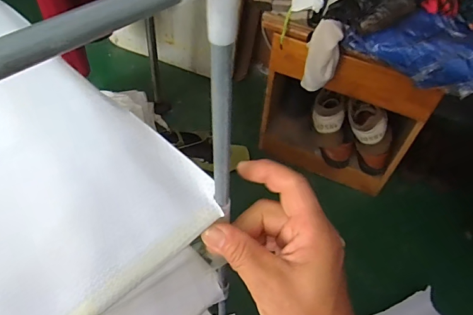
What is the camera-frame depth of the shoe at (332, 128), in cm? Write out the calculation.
Edges: (326, 90), (337, 168)
Physical size parallel to the image plane: about 22.7 cm
Size in the image = sqrt((337 - 326)^2 + (168 - 90)^2) = 79 px
Focal length: about 370 px
Distance = focal length * physical size / size in the image = 370 * 22.7 / 79 = 106.3 cm
